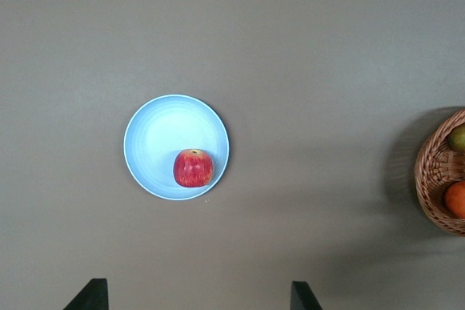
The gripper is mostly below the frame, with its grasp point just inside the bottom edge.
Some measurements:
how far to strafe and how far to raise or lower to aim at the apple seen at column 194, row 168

0.035 metres to the left and 0.052 metres up in the end effector's frame.

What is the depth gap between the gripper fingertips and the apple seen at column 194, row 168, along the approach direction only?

Around 0.390 metres to go.

